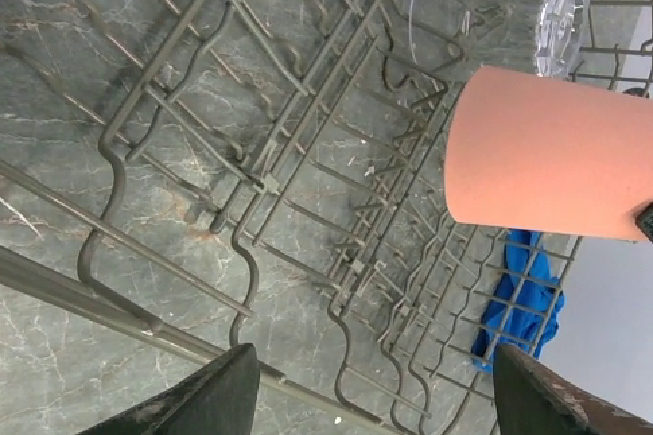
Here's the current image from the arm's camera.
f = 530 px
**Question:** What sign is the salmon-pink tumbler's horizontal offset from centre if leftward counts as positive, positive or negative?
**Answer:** negative

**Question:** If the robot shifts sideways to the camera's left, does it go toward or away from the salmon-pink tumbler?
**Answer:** away from

